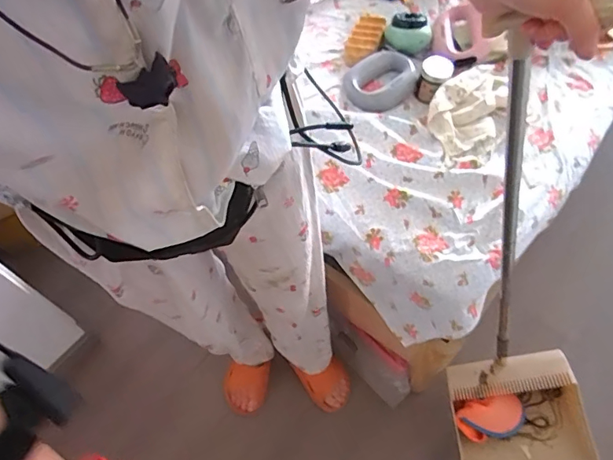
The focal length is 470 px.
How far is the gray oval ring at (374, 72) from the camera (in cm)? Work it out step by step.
Edge pixels: (349, 101), (413, 61)
Actual size ≈ 15.1 cm
Size in the image = √((413 − 349)² + (101 − 61)²) = 75 px
Distance from the camera = focal length × actual size ÷ size in the image = 470 × 15.1 ÷ 75 = 94.6 cm
